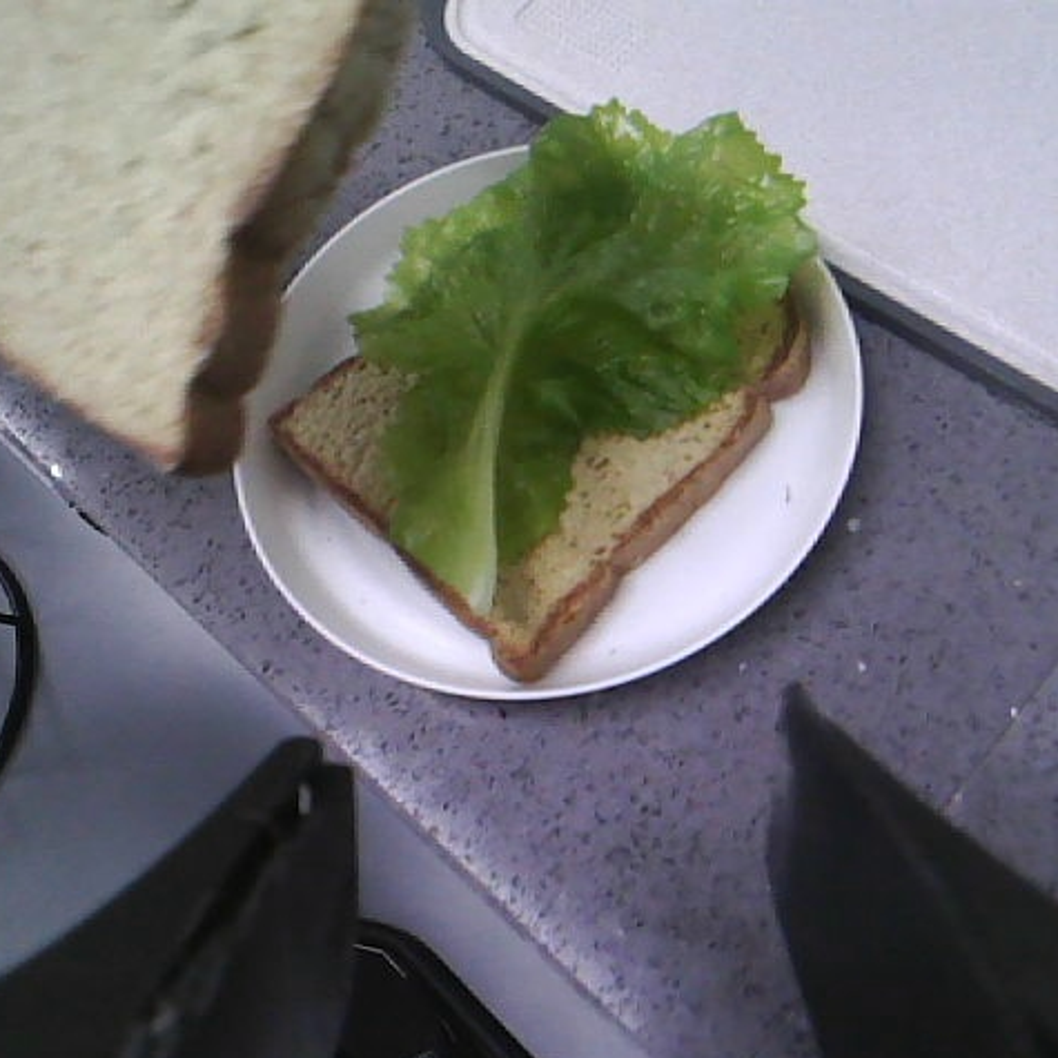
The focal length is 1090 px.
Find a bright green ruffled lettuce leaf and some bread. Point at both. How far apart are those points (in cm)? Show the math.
Bright green ruffled lettuce leaf: pixel (553, 312), depth ≈ 29.8 cm
Bread: pixel (92, 179), depth ≈ 18.6 cm
Gap across the image ≈ 7.9 cm
Depth gap = 29.8 - 18.6 = 11.2 cm
Distance = sqrt(gap across the image^2 + depth gap^2) = sqrt(7.9^2 + 11.2^2) = 13.7 cm
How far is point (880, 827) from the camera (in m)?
0.088
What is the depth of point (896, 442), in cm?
31.2
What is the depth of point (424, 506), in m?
0.288
